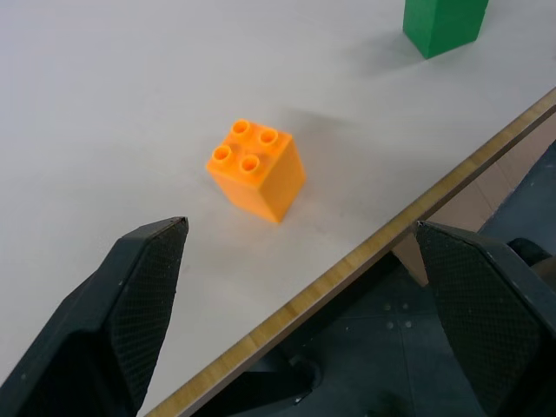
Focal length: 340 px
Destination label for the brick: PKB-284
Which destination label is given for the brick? PKB-284
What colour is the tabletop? White or light grey
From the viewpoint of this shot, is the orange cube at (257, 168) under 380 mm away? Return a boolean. True
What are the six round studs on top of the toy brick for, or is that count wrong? It's wrong; there are four studs
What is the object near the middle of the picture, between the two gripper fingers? It is an orange toy building brick with studs on top.
